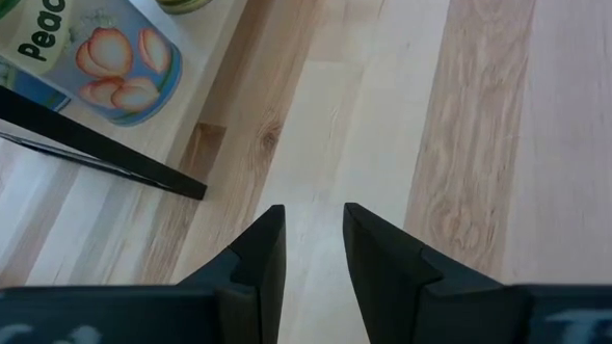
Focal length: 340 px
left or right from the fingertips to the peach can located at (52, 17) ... left
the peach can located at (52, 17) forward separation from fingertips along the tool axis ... 0.062 metres
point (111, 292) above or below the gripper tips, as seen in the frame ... below
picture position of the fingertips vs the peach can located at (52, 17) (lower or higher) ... lower
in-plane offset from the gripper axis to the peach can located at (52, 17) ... left 0.111 metres / up 0.065 metres
